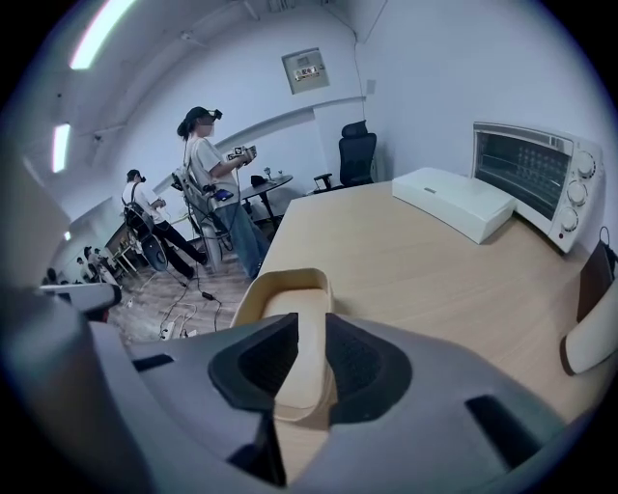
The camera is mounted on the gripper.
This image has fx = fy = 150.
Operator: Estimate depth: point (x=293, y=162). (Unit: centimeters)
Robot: 185.1
